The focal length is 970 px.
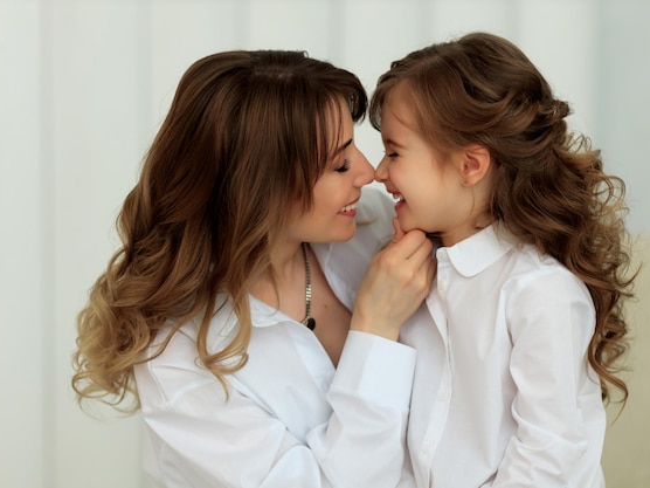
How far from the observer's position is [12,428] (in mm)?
2136

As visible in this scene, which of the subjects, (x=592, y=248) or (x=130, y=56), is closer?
(x=592, y=248)

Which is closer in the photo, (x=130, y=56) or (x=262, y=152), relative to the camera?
(x=262, y=152)

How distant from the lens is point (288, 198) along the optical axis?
1410mm

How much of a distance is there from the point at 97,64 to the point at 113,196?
0.92 ft

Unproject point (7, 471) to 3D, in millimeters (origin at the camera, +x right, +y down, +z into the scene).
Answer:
(-697, 498, 2141)

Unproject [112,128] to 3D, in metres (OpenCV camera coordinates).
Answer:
(-0.45, -0.25, 2.08)

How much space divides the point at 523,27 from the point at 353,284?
733 millimetres

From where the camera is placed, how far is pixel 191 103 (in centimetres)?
140

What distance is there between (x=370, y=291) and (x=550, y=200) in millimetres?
291

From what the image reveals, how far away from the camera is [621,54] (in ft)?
7.18

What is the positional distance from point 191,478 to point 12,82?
3.28ft

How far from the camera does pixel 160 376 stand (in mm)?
1440

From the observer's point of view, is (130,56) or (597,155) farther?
(130,56)

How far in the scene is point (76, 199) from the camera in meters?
2.10

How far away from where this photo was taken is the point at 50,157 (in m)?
2.11

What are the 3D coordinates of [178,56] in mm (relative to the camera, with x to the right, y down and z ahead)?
(-310, -395, 2052)

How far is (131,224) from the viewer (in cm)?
149

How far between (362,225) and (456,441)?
0.45 meters

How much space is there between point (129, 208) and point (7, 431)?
0.88 m

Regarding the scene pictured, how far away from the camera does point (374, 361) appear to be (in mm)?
1385
